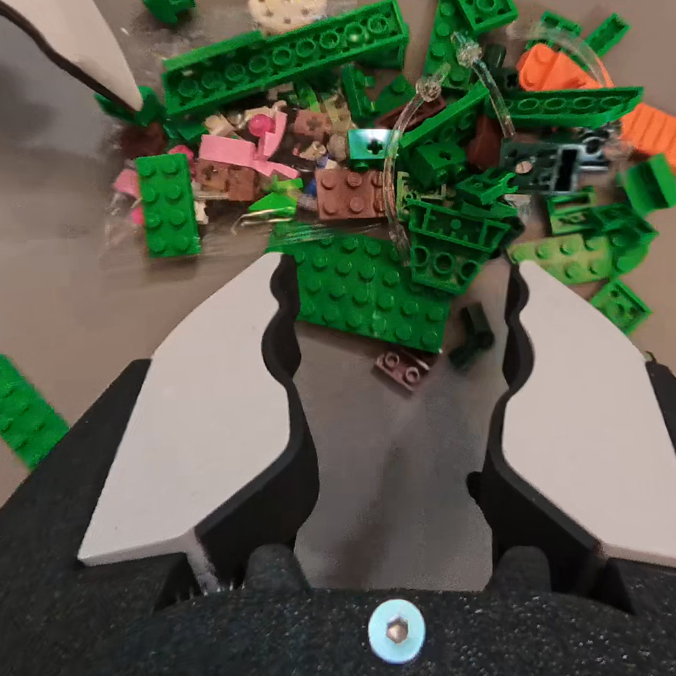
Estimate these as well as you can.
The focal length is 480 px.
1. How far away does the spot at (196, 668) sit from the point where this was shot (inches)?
2.0 in
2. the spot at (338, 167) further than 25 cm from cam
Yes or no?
No
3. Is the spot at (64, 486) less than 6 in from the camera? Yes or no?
Yes
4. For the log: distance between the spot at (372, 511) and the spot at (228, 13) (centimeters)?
18.1 cm
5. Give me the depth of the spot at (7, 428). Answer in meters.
0.179 m
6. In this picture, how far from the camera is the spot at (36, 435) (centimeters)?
17.9 cm
